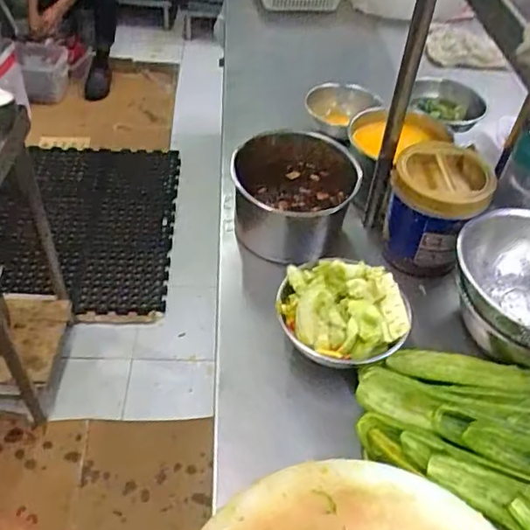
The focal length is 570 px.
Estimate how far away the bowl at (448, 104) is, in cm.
113.6
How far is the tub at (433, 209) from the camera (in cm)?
86.1
